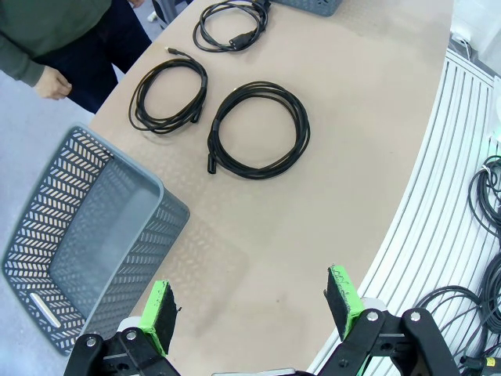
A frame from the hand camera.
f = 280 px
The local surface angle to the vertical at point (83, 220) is 90°.
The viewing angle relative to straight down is 16°.
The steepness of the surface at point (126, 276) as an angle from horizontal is 88°.
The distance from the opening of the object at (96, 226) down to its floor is 121 mm.
